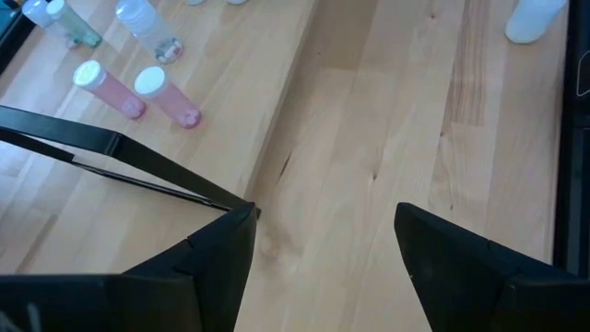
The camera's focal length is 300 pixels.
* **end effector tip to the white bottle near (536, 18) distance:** 30.4 centimeters
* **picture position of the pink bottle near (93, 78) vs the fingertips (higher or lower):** Higher
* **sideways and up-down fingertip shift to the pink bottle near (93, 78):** Left by 18.4 centimeters, up by 4.2 centimeters
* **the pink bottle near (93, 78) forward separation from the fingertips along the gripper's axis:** 16.3 centimeters
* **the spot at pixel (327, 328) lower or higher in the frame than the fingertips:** Lower
